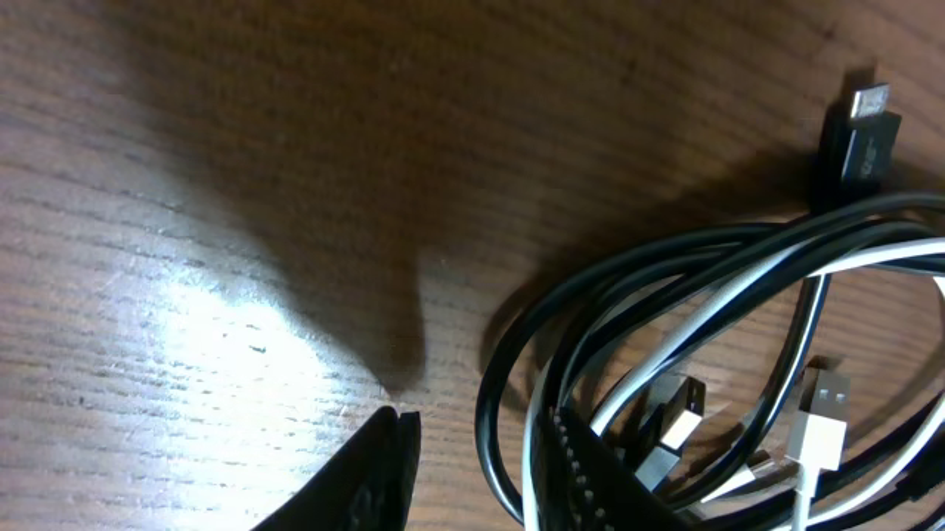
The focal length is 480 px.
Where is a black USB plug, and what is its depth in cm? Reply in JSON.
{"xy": [861, 126], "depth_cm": 9.1}
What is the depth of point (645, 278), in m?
0.10
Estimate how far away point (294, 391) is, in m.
0.10
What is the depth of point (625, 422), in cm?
12.1
